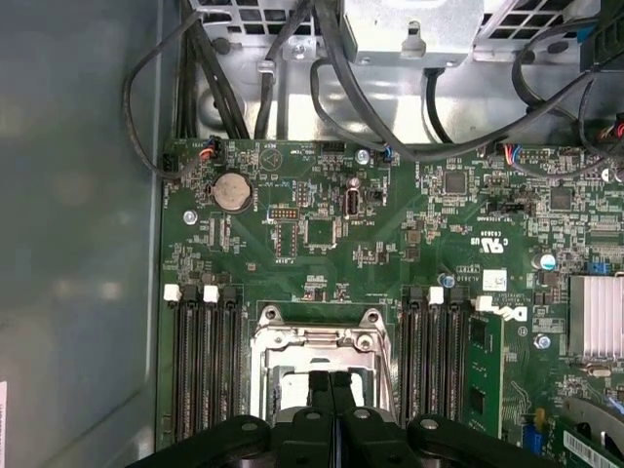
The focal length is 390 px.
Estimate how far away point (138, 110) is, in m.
0.19
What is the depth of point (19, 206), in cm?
11.6
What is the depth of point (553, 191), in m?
0.21
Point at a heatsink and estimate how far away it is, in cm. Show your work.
Location: (597, 299)
Edge pixels: (596, 277), (596, 357)
Size in the image = 357 - 277 = 80 px
Physical size ≈ 4.1 cm
Distance = focal length * physical size / size in the image = 390 * 4.1 / 80 = 20.0 cm
